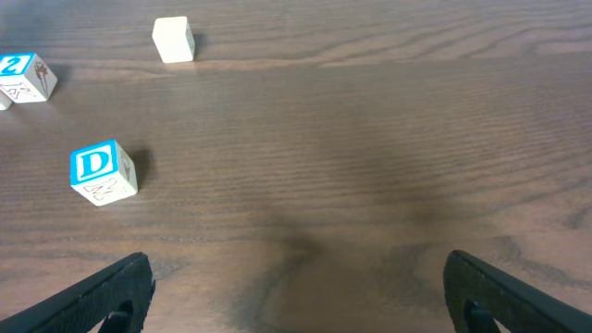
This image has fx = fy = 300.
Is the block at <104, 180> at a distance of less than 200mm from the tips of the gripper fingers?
Yes.
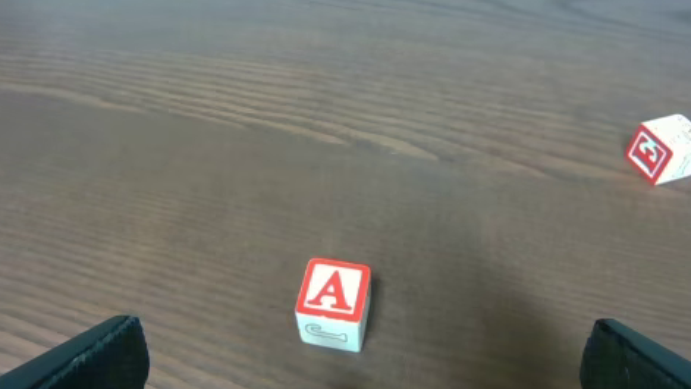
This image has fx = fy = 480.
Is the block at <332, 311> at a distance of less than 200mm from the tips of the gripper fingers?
Yes.
